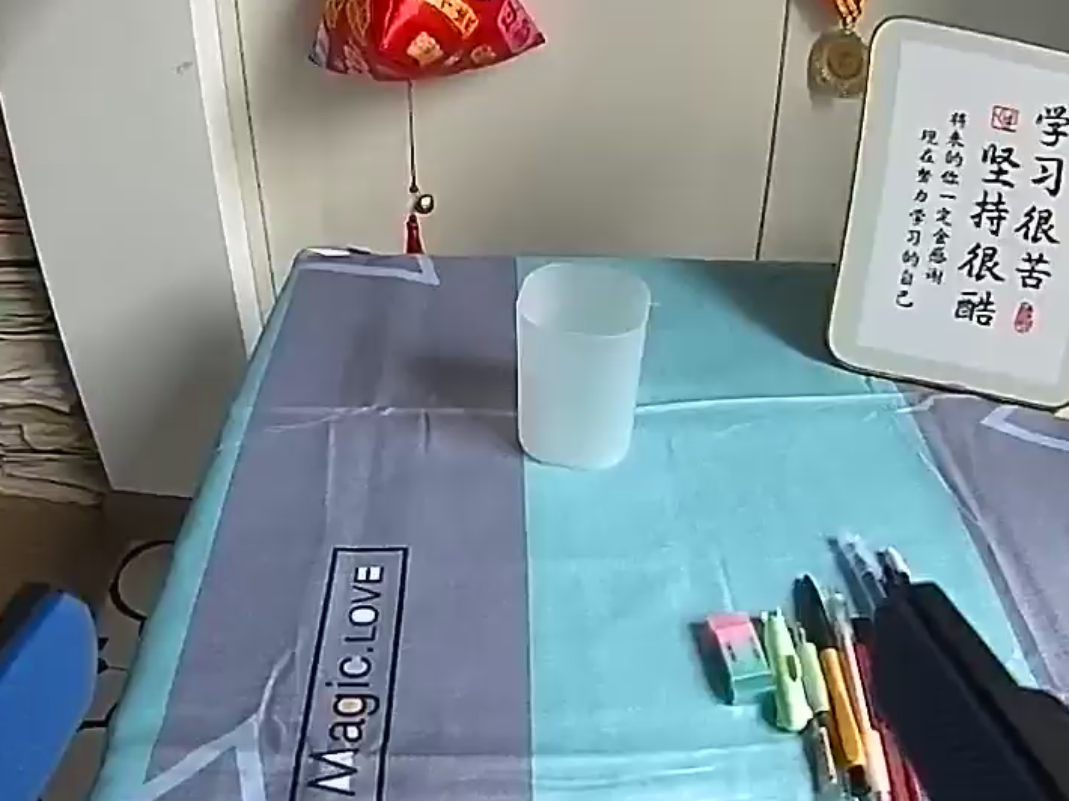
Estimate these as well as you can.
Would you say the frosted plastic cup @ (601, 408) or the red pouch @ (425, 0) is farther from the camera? Between the frosted plastic cup @ (601, 408) and the red pouch @ (425, 0), the object deeper in the scene is the red pouch.
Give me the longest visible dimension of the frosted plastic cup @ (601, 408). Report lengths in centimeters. The real-world length of the frosted plastic cup @ (601, 408) comes to approximately 11.6 cm.
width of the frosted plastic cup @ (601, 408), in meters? A grasp on the frosted plastic cup @ (601, 408) requires a jaw opening of about 0.065 m.
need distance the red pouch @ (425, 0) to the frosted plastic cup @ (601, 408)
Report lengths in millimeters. Going straight from the red pouch @ (425, 0) to the frosted plastic cup @ (601, 408) covers 369 mm.
